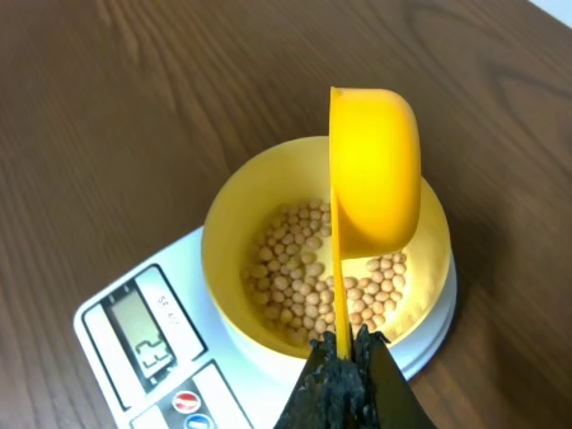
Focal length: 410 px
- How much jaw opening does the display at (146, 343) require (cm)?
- 1.9 centimetres
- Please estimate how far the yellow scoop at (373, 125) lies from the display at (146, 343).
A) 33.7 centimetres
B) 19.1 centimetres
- B
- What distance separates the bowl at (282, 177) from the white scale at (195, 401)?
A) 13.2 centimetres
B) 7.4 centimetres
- A
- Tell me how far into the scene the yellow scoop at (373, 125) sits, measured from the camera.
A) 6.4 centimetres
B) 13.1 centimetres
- B
